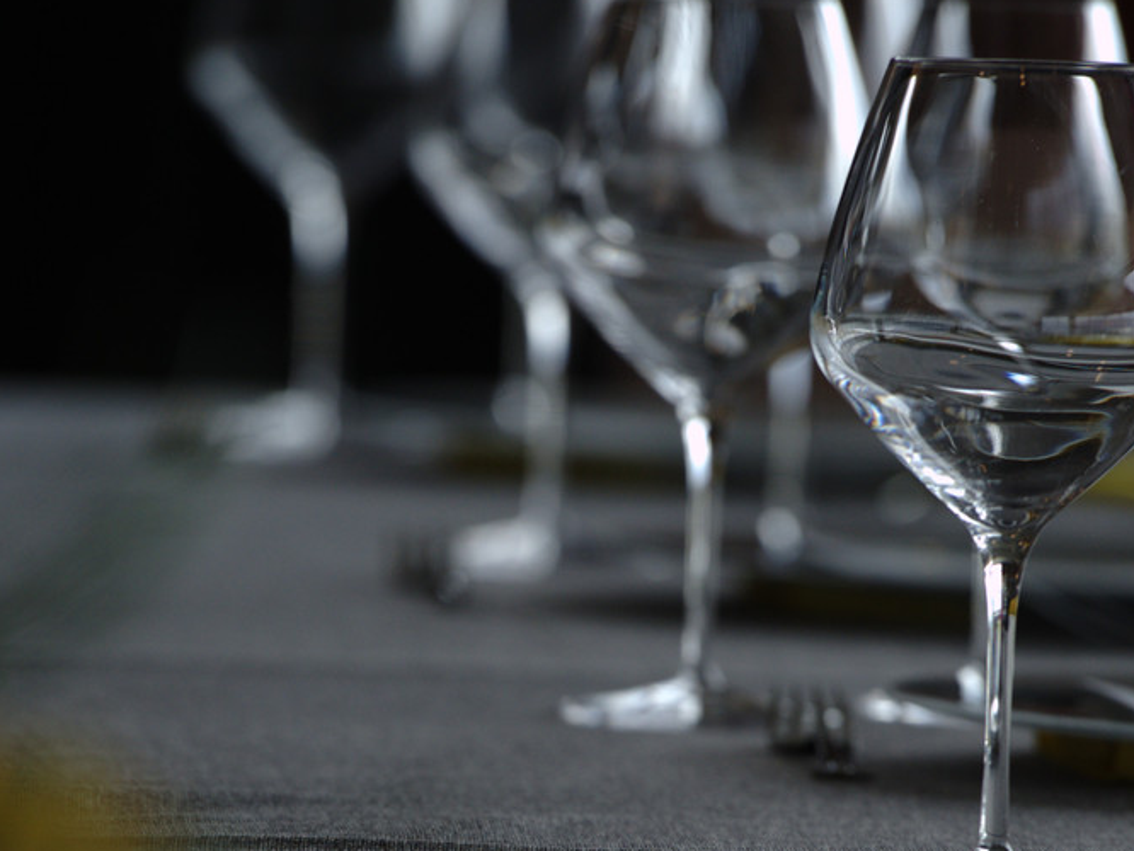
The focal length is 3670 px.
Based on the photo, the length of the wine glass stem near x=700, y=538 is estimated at 9.9 cm.
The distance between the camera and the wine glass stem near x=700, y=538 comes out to 124.0 cm.
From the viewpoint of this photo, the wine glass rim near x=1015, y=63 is 92.9 cm away.
